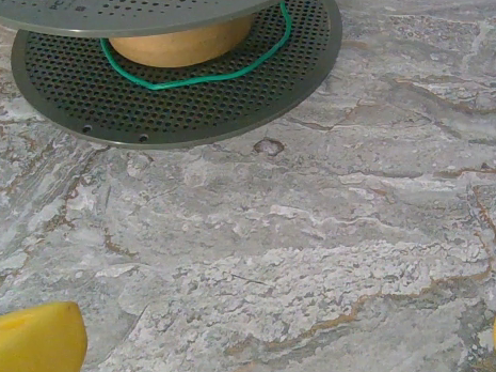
Q: To guide a person at the camera from the brown cardboard core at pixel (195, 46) to the grey perforated round spool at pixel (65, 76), do I say go left or right?
A: Left.
Q: Seen from the reverse side of a transparent slide of this photo, which side of the brown cardboard core is the grey perforated round spool on: left or right?
A: Right.
